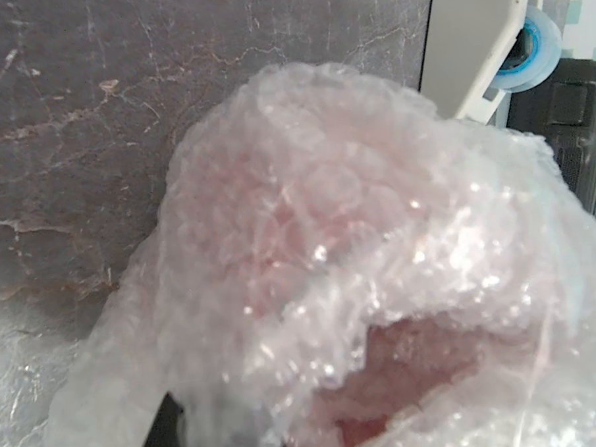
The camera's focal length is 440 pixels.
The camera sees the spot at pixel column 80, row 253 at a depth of 135 millimeters.
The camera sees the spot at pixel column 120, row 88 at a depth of 133 millimeters.
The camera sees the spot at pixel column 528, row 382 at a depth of 107 millimeters.
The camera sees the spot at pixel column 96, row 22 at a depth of 122 millimeters.
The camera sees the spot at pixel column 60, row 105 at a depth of 118 millimeters.
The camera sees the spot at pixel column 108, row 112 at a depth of 132 millimeters.
